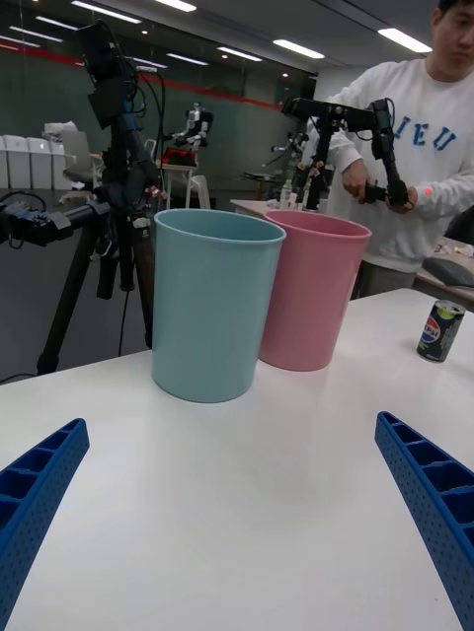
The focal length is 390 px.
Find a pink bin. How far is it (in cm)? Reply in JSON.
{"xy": [316, 272], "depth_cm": 50.3}
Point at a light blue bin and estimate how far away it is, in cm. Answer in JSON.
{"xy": [212, 288], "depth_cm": 40.2}
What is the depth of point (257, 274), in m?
0.412
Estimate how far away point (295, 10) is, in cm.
386.3
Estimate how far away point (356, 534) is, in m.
0.353
